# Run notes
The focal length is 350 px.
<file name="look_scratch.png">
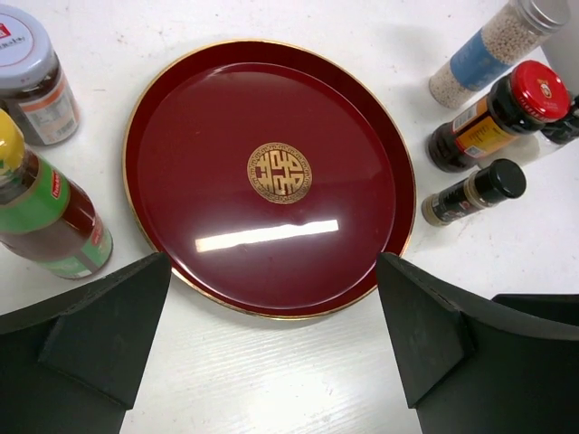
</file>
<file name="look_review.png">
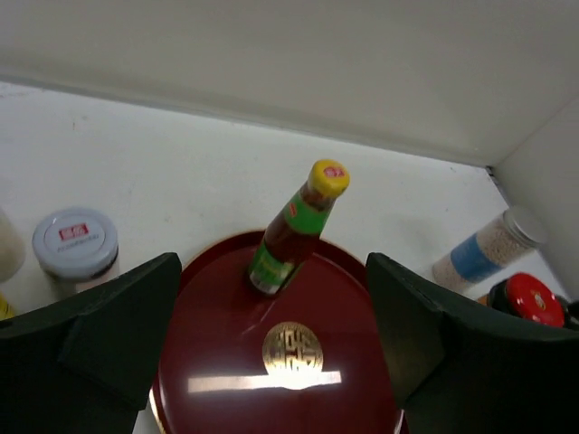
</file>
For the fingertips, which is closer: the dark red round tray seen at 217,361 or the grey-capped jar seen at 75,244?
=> grey-capped jar
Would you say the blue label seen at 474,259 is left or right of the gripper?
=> right
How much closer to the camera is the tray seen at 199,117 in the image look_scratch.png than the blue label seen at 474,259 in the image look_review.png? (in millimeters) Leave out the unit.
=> 108
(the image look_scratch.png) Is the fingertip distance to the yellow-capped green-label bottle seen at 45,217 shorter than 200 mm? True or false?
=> true
